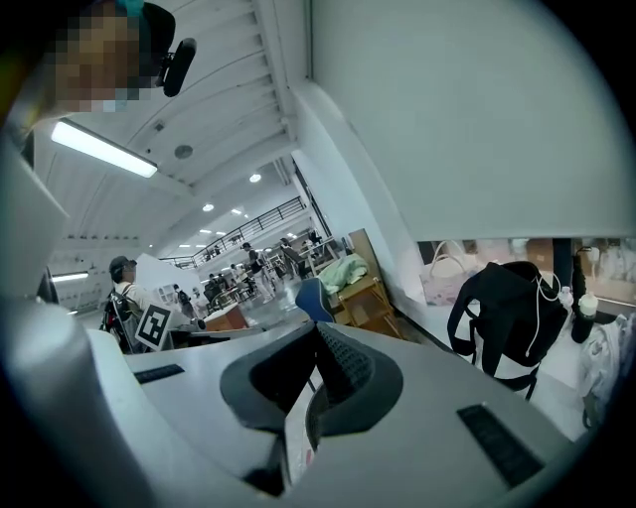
1. Let me know the depth of point (373, 326). (in metres) Just the number.
1.34
2. Give the depth of point (362, 288) relative to the camera. (in metres) Just the number.
0.90
3. Estimate the camera's range to point (349, 133). (in metres) Just the number.
0.97
4. Which one is farther, camera-wise: point (344, 244) or point (356, 220)?
point (344, 244)
5. Who's farther from the camera here, point (393, 296) or point (436, 261)?
point (393, 296)
